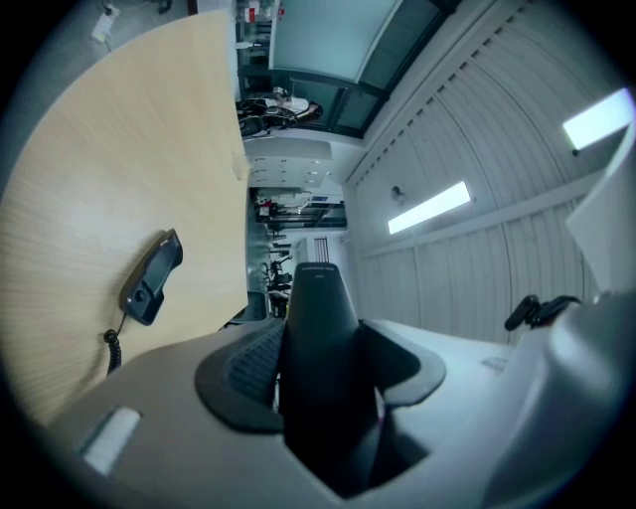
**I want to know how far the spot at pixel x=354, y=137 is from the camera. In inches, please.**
95.3 in or so.

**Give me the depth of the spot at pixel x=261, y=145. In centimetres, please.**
Its depth is about 190.9 cm.

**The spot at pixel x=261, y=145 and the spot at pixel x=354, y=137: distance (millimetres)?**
Roughly 1692 mm.

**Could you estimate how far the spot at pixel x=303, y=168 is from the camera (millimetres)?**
Its depth is about 2300 mm.

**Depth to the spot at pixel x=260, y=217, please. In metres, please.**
I'd estimate 4.090 m.

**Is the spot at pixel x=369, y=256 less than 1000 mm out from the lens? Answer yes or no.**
No.

